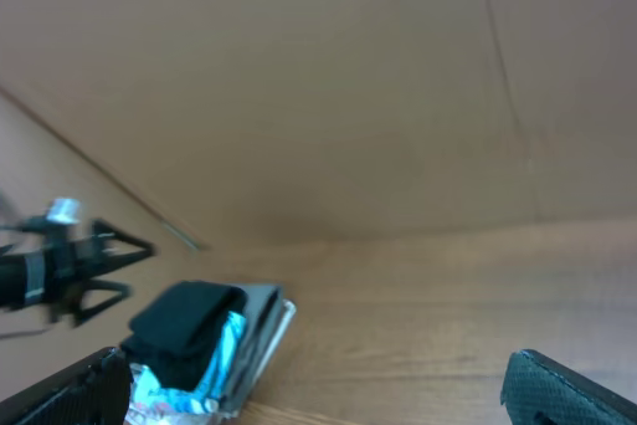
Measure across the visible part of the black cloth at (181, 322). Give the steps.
Physical size ≈ 18.4 cm
Edges: (152, 371), (206, 283)
Apparent size = √((206 - 152)² + (371 - 283)²) = 103 px
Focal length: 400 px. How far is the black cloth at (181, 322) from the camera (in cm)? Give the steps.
Depth = focal length × physical size / apparent size = 400 × 18.4 / 103 = 71.5 cm
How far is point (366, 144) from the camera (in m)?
0.661
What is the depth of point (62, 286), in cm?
42.0
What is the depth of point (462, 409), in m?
0.528
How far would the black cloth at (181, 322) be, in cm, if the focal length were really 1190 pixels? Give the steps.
Depth = focal length × physical size / apparent size = 1190 × 18.4 / 103 = 212.6 cm
